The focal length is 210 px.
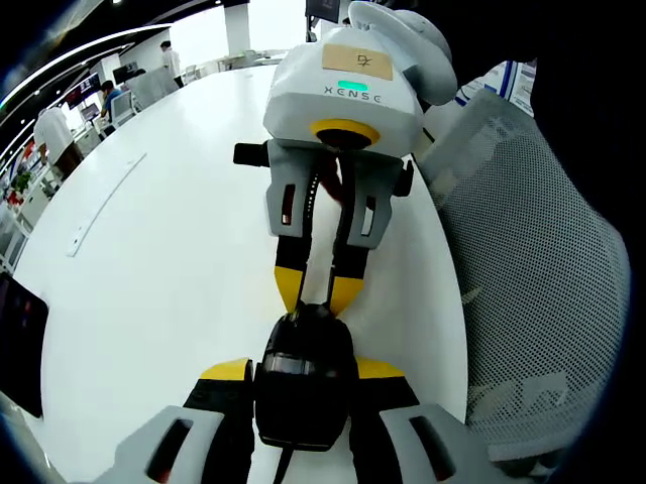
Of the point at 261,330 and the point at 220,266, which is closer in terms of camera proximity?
the point at 261,330

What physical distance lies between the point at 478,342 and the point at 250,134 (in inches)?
19.22

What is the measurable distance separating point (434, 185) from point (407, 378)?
305 millimetres

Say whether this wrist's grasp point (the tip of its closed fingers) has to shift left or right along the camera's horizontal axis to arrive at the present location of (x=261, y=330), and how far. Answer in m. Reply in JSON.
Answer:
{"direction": "left", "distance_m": 0.047}

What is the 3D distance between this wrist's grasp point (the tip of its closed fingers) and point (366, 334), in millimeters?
72

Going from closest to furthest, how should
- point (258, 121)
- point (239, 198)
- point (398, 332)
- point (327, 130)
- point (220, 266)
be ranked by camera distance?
point (327, 130)
point (398, 332)
point (220, 266)
point (239, 198)
point (258, 121)

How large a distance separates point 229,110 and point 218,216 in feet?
1.43

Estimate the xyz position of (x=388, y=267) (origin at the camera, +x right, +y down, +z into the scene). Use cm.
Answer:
(7.6, 1.3, 20.8)

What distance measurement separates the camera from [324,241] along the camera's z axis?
0.22 meters

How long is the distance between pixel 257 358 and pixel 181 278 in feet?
0.38

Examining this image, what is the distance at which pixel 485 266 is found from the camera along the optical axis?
0.19 m

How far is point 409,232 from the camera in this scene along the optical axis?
23.4 centimetres

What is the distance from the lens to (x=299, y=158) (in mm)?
129

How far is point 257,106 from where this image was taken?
0.47m

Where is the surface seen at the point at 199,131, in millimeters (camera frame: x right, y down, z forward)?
(-267, -291, 393)

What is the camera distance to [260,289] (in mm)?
193

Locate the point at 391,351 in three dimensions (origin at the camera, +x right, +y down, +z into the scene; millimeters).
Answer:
(68, 84, 164)

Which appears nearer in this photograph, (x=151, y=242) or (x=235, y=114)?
(x=151, y=242)

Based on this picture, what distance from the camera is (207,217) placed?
24.1cm

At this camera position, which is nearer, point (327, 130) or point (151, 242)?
point (327, 130)

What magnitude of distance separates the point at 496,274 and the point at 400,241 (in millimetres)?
125

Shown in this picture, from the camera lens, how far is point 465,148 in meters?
0.24

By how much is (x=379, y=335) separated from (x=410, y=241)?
11.5 cm

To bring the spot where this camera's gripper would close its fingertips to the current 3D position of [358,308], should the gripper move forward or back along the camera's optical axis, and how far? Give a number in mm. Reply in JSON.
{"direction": "forward", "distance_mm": 70}

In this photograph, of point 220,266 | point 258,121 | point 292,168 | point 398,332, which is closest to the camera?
point 292,168

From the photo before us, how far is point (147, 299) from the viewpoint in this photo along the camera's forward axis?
180 mm

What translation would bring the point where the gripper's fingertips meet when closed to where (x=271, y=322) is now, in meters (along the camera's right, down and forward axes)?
(-0.040, 0.000, 0.062)
